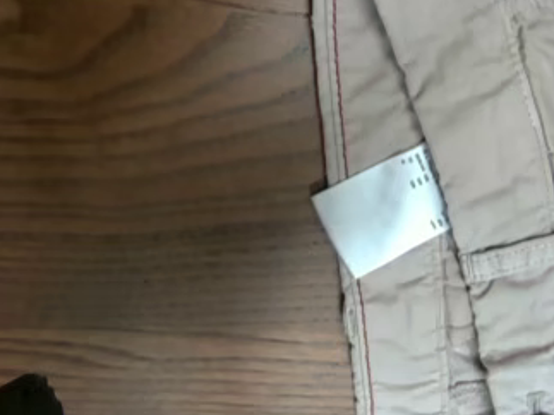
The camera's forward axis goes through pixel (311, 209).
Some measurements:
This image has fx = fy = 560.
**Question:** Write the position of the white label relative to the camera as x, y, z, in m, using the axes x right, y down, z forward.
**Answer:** (0.027, 0.001, 0.212)

